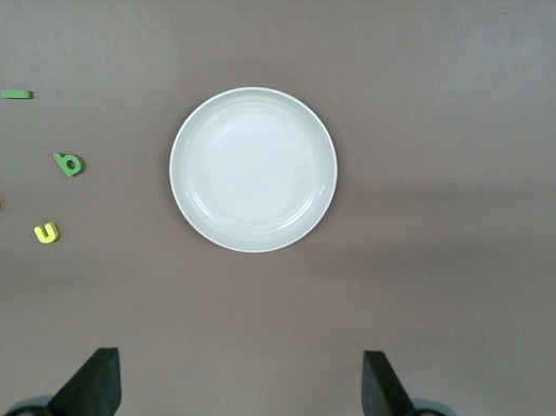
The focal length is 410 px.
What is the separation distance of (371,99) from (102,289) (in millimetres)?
423

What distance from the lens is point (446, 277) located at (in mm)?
553

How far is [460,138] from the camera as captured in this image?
50.9 cm

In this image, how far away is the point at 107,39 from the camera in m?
0.468

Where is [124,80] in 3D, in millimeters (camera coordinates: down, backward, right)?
(-150, -480, -181)

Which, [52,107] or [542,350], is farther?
[542,350]

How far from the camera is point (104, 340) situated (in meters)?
0.564

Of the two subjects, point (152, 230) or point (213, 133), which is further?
point (152, 230)

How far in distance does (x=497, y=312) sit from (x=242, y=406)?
38.5cm

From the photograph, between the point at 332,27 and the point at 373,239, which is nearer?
the point at 332,27

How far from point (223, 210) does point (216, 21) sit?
0.724 ft

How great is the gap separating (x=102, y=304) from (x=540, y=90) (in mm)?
619

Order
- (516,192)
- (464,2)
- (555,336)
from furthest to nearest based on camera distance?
1. (555,336)
2. (516,192)
3. (464,2)

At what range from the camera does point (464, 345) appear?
0.578 meters

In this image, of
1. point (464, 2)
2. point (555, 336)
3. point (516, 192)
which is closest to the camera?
point (464, 2)

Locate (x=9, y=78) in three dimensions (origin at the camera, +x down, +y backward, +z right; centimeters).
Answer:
(-15.2, -47.4, -31.5)

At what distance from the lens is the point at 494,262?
0.550 metres

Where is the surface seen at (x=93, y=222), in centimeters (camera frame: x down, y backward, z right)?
(1.9, -52.2, -23.6)

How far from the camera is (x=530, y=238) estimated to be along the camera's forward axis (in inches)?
21.38

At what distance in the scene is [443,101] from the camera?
49.7 centimetres

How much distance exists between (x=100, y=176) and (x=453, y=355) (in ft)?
1.756

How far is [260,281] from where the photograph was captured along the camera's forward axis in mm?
548

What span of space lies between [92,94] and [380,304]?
1.489 ft
